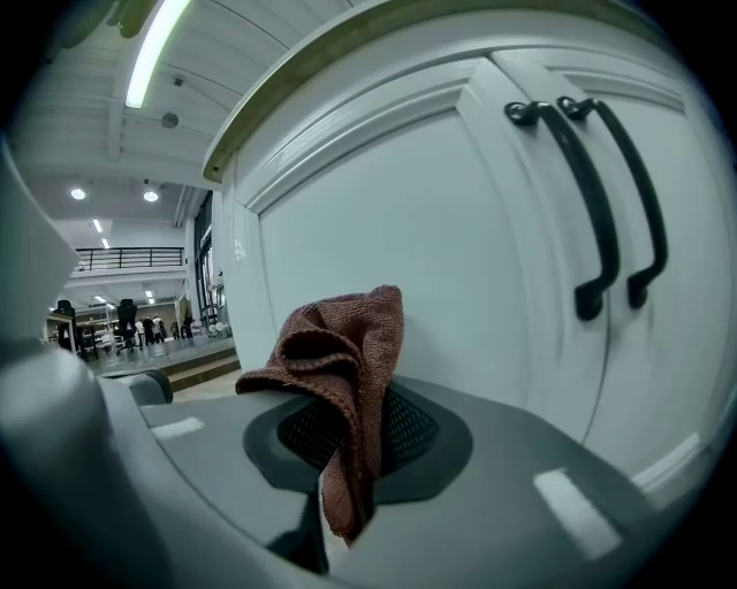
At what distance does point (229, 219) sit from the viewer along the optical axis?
0.180m

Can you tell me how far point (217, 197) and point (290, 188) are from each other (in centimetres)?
442.3

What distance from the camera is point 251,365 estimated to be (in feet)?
0.584

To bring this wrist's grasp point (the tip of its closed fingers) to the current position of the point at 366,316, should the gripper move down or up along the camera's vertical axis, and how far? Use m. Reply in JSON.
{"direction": "up", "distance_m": 0.039}

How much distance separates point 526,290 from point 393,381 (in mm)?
85

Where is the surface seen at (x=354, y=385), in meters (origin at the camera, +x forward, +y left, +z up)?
(0.083, 0.007, -0.050)

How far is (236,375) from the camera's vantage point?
1.348m

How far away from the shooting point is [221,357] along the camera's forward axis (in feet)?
5.288

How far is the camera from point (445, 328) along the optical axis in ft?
0.295

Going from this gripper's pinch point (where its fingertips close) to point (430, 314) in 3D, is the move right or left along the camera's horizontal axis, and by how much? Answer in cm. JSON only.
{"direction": "right", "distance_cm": 4.2}

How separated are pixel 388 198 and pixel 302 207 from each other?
0.074m

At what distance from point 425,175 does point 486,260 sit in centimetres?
5.9

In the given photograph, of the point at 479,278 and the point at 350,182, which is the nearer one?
the point at 479,278

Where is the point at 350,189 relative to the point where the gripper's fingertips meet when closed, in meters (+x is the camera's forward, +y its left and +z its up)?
(0.003, 0.004, 0.122)

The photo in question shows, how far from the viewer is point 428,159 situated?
0.280 feet

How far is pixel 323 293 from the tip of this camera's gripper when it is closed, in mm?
59

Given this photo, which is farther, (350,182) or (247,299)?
(247,299)

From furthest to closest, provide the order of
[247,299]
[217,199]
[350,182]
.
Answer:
[217,199] → [247,299] → [350,182]

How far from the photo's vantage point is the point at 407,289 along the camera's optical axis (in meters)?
0.098

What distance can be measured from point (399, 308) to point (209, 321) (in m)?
4.176

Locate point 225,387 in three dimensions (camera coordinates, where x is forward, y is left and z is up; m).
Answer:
(1.111, 1.195, -0.825)

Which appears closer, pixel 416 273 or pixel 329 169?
pixel 416 273

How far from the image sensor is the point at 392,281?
0.334 ft

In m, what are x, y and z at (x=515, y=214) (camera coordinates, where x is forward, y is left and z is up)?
(0.068, -0.074, 0.038)

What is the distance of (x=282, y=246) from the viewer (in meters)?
0.141

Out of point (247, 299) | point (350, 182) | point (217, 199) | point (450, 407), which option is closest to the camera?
point (450, 407)

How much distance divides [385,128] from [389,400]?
168 mm
